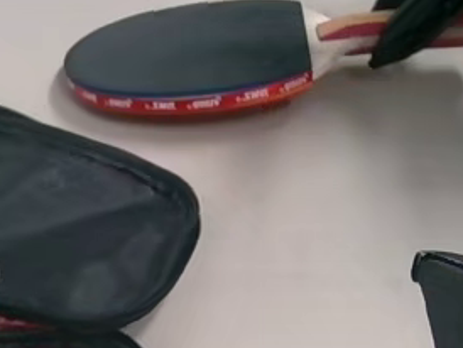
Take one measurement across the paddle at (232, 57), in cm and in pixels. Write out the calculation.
True span: about 18.4 cm
Endpoints: (65, 73), (374, 44)
Apparent span = sqrt((374 - 65)^2 + (73 - 44)^2) = 310 px
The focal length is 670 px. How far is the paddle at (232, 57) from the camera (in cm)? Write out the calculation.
Distance from the camera = focal length * true span / apparent span = 670 * 18.4 / 310 = 39.8 cm
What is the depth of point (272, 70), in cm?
37.5
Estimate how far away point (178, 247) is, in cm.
29.3
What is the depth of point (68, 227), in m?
0.31
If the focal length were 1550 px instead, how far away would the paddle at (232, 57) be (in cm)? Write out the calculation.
Distance from the camera = focal length * true span / apparent span = 1550 * 18.4 / 310 = 92.0 cm
